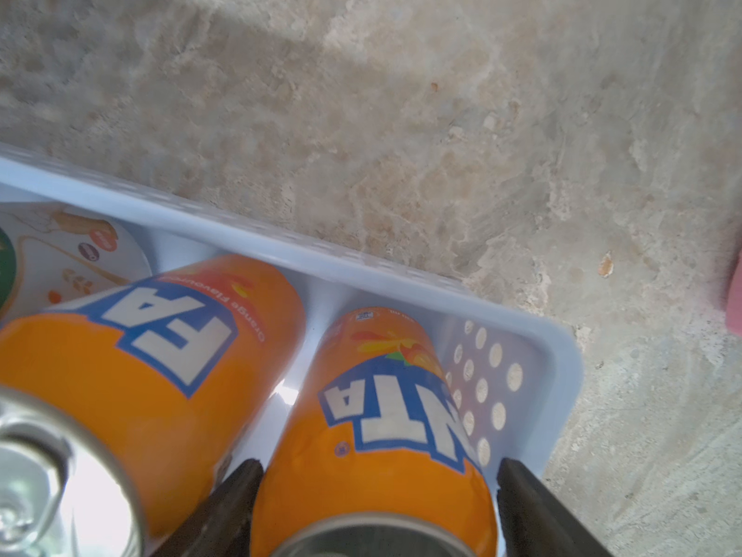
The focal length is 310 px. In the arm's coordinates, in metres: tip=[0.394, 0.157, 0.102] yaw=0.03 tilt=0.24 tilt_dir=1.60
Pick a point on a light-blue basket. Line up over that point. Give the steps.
Light-blue basket: pixel (560, 366)
Going straight down, the gripper lands at: (383, 352)
Offset right in the picture ~ 0.051 m
Offset up in the picture ~ 0.032 m, after correcting for the viewing angle (in raw pixels, the point is below the landing spot)
Picture right, in the arm's axes = (cos(yaw), sin(yaw)) = (cos(0.03), sin(0.03)) = (1.000, 0.030)
Picture up, in the arm's axes = (-sin(yaw), cos(yaw)) = (-0.030, 1.000)
Move = offset right * picture right + offset up * picture up = 0.051 * (1.000, 0.030) + 0.032 * (-0.030, 1.000) = (0.050, 0.034) m
Target = tip + move = (0.394, 0.157) + (0.050, 0.034) = (0.444, 0.191) m
Distance to move = sqrt(0.050**2 + 0.034**2) = 0.060 m
Lined up to begin with (within 0.02 m)? 0.060 >= 0.02, so no
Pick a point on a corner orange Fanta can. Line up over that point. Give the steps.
Corner orange Fanta can: pixel (373, 386)
Going straight down, the gripper lands at: (383, 352)
Offset right in the picture ~ -0.003 m
Offset up in the picture ~ 0.026 m, after correcting for the viewing angle (in raw pixels, the point is below the landing spot)
Picture right, in the arm's axes = (cos(yaw), sin(yaw)) = (cos(0.03), sin(0.03)) = (1.000, 0.030)
Picture up, in the arm's axes = (-sin(yaw), cos(yaw)) = (-0.030, 1.000)
Move = offset right * picture right + offset up * picture up = -0.003 * (1.000, 0.030) + 0.026 * (-0.030, 1.000) = (-0.004, 0.026) m
Target = tip + move = (0.394, 0.157) + (-0.004, 0.026) = (0.390, 0.183) m
Distance to move = sqrt((-0.004)**2 + 0.026**2) = 0.026 m
Lined up to begin with (within 0.02 m)? 0.026 >= 0.02, so no
